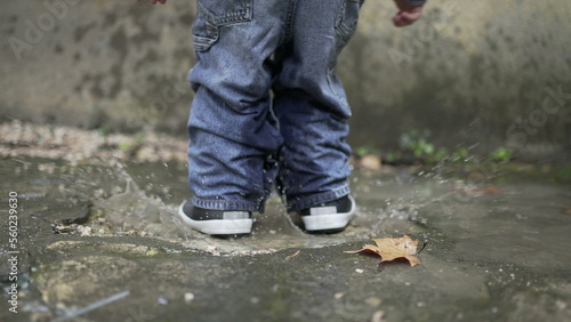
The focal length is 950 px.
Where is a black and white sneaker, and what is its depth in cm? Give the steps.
Position in the image: (216, 219)
Opposite edges: (178, 214), (251, 225)
Size in pixels = √((251 - 178)² + (225 - 214)²) = 74 px
Physical size ≈ 12.5 cm
Depth = focal length × physical size / size in pixels = 950 × 12.5 / 74 = 160.5 cm
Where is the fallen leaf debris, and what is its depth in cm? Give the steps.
Position in the image: (393, 249)
Opposite edges: (345, 251), (416, 250)
Size in pixels = √((416 - 345)² + (251 - 250)²) = 71 px
Physical size ≈ 11.0 cm
Depth = focal length × physical size / size in pixels = 950 × 11.0 / 71 = 147.2 cm
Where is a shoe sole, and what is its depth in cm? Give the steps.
Position in the image: (218, 225)
Opposite edges: (182, 218), (250, 230)
Size in pixels = √((250 - 182)² + (230 - 218)²) = 69 px
Physical size ≈ 11.7 cm
Depth = focal length × physical size / size in pixels = 950 × 11.7 / 69 = 161.1 cm
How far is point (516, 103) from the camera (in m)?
2.357
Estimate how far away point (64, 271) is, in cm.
133.3
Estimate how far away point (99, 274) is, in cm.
132.3
